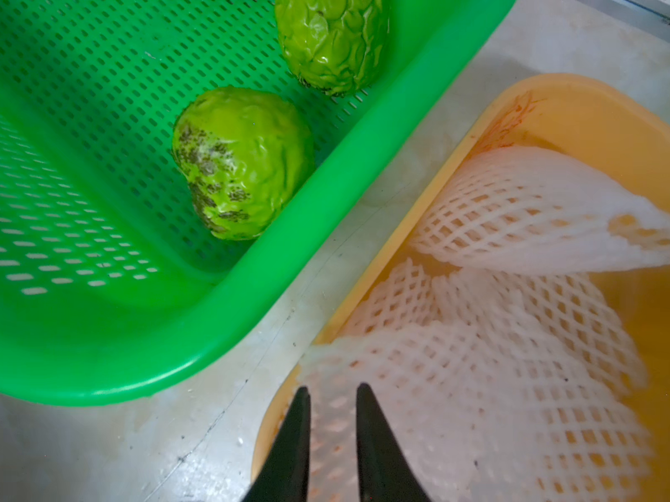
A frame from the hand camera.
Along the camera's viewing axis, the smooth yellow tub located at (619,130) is 14.3 cm out.
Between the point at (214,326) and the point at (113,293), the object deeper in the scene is the point at (113,293).
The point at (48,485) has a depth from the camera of 15.6 cm.
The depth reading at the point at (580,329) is 15.2 cm.
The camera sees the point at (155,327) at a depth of 8.9 cm.
